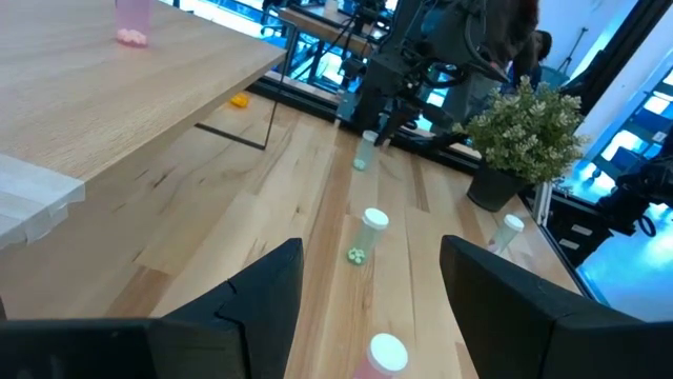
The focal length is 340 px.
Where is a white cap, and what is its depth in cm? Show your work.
Pixel: (374, 217)
Opposite edges: (364, 213), (387, 224)
Span in pixels = √((387 − 364)² + (224 − 213)²) = 25 px
True span ≈ 2.7 cm
Distance from the camera = focal length × true span / span in pixels = 340 × 2.7 / 25 = 36.7 cm
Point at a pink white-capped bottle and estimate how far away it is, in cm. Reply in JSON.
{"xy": [127, 35], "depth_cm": 26.1}
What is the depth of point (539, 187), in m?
0.67
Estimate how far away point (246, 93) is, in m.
0.67
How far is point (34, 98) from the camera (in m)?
0.17
